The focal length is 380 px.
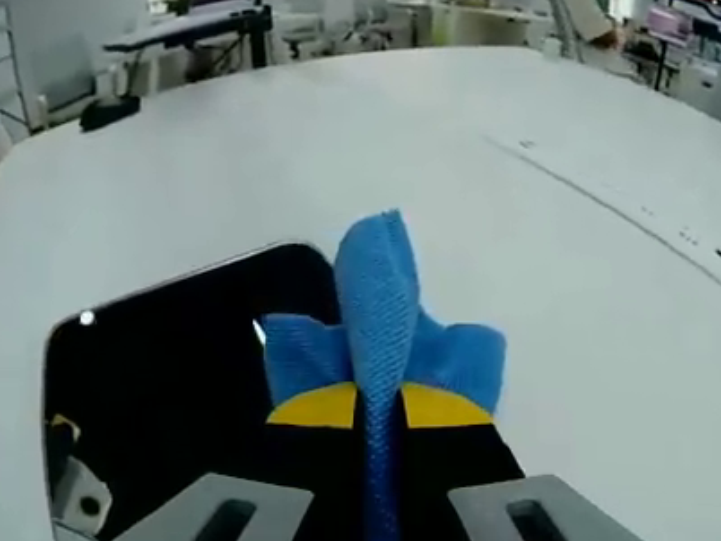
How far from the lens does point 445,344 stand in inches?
4.96

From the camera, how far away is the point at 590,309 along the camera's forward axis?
6.50 inches

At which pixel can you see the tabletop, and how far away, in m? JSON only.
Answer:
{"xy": [519, 228], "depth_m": 0.218}

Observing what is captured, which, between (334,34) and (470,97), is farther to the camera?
(334,34)

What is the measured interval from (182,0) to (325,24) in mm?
2093

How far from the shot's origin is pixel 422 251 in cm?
20.4

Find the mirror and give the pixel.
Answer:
(151,353)

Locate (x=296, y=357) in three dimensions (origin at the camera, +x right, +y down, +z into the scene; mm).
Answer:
(-22, 31, 130)

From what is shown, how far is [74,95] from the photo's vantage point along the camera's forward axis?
1.923m

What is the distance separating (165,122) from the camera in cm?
39.5

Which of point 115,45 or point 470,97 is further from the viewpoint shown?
point 115,45

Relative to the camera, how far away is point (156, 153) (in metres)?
0.323

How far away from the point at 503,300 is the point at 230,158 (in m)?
0.246

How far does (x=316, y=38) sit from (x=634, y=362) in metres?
4.349

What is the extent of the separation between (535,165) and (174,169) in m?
0.308

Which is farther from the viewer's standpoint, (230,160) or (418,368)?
(230,160)

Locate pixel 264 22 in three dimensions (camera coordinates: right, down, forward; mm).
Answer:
(-211, -527, 666)

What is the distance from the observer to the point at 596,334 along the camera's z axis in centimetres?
15.4

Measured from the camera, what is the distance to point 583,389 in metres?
0.133

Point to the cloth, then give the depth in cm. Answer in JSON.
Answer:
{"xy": [384, 326], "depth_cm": 11.9}
